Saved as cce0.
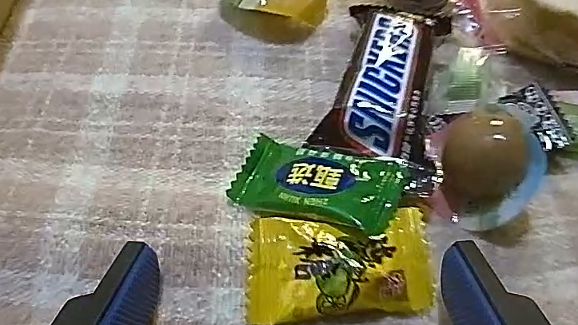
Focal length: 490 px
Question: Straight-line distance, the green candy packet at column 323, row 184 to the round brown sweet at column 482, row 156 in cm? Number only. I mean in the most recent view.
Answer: 4.6

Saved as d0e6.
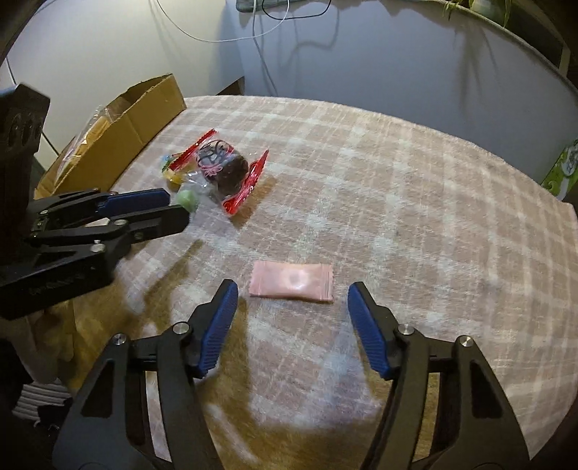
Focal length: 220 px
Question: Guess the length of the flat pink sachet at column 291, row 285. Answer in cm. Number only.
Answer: 5.0

